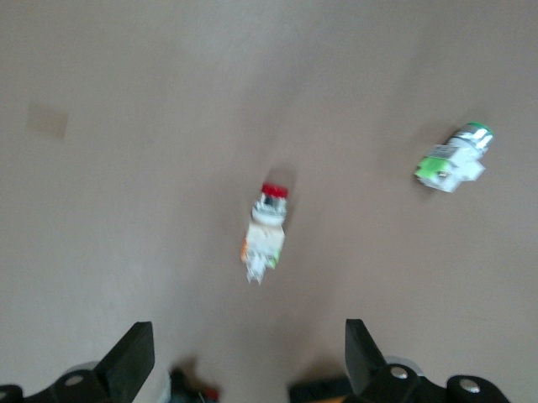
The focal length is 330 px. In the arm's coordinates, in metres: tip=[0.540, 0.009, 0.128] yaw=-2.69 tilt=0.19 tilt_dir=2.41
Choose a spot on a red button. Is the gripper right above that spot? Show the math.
Red button: pixel (266, 230)
Where the gripper would land: (249, 246)
Offset right in the picture ~ 0.014 m
Offset up in the picture ~ 0.012 m
Picture right, in the arm's axes = (cos(yaw), sin(yaw)) = (cos(-2.69), sin(-2.69)) = (-0.900, -0.436)
Picture up, in the arm's axes = (-sin(yaw), cos(yaw)) = (0.436, -0.900)
Move = offset right * picture right + offset up * picture up = 0.014 * (-0.900, -0.436) + 0.012 * (0.436, -0.900) = (-0.007, -0.017) m
Target = tip + move = (0.540, 0.009) + (-0.007, -0.017) = (0.533, -0.008) m
Distance to move = sqrt((-0.007)**2 + (-0.017)**2) = 0.018 m
Lined up (within 0.02 m)? 0.018 < 0.02, so yes
